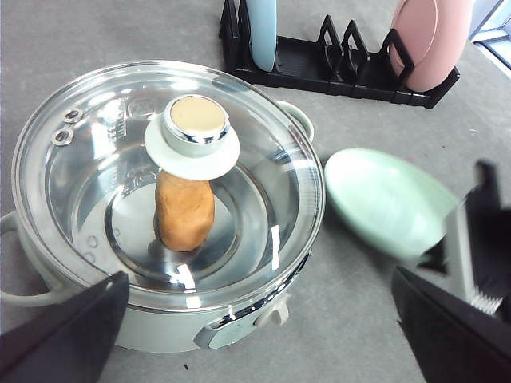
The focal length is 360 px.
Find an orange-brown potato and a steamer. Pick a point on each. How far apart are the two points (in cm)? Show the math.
Orange-brown potato: pixel (184, 211), depth: about 31.9 cm
Steamer: pixel (48, 264), depth: about 23.6 cm
Offset in the image plane: about 7.6 cm
Depth offset = 31.9 - 23.6 = 8.3 cm
Total distance = sqrt(offset in the image plane^2 + depth offset^2) = sqrt(7.6^2 + 8.3^2) = 11.3 cm
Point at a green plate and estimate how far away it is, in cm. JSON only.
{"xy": [383, 200], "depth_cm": 51.7}
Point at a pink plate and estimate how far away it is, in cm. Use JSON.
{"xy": [431, 41], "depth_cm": 56.4}
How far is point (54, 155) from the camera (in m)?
0.29
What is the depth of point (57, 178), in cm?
29.4
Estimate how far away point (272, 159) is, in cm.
38.6
